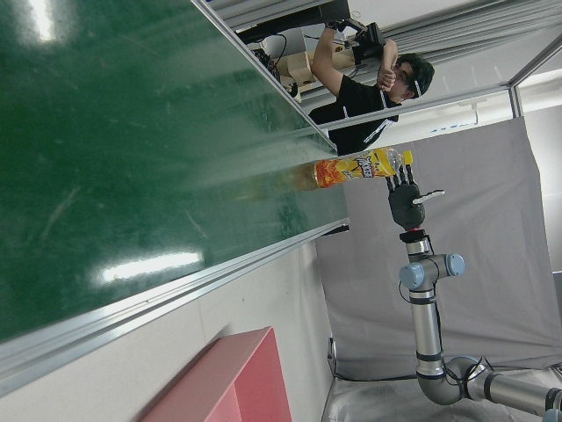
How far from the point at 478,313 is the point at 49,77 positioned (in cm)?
176.5

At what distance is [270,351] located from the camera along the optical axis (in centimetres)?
76.2

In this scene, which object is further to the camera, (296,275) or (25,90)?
(296,275)

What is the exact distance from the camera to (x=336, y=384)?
5.288 feet

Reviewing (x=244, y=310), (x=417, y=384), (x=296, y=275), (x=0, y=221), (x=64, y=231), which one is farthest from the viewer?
(x=417, y=384)

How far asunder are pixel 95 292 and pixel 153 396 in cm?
42.3

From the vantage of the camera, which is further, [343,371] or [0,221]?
[343,371]

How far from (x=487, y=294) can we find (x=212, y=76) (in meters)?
1.590

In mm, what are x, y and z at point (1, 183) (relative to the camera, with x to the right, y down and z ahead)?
(-106, -10, 153)

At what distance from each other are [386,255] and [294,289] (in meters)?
0.545

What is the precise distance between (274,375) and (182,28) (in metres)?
0.630

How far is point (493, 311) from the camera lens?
1618 mm

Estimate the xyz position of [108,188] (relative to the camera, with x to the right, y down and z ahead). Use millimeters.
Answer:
(-91, -11, 211)

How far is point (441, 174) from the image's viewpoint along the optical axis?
1.646 m

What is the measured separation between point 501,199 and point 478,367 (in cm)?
67.9

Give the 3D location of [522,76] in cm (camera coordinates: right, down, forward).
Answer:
(88.0, -49.0, 148.5)

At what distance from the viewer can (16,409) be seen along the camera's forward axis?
1.168 ft

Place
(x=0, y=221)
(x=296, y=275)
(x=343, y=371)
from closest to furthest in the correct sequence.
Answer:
(x=0, y=221), (x=296, y=275), (x=343, y=371)

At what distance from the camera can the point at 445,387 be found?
4.078 ft

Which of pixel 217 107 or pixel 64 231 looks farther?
pixel 217 107

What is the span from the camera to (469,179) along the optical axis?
1.623m

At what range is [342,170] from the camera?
3.175 feet

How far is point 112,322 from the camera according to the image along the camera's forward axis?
0.200m
